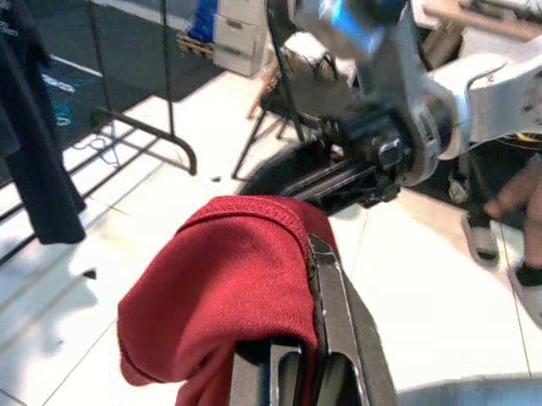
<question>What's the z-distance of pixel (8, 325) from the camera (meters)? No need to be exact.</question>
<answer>Approximately 0.84 meters</answer>
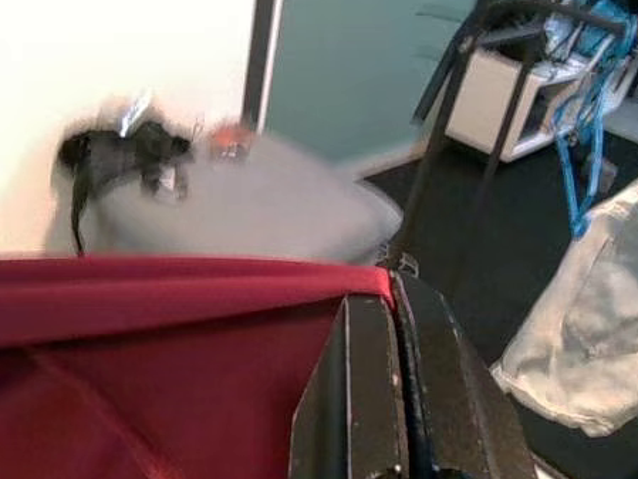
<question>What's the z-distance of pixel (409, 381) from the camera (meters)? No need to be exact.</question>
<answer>Approximately 0.08 meters</answer>
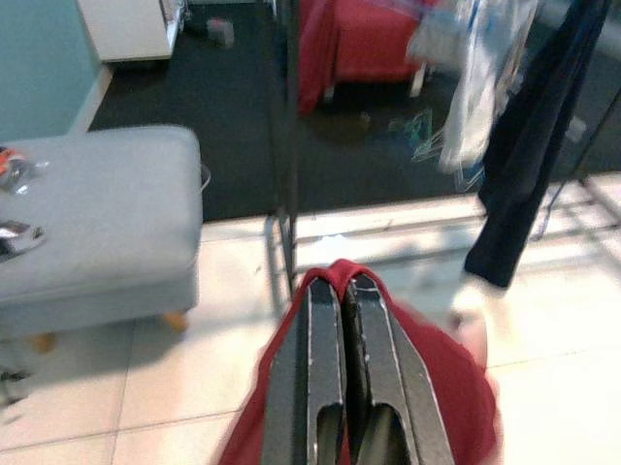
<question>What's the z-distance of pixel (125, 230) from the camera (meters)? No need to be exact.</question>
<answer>Approximately 0.80 meters</answer>
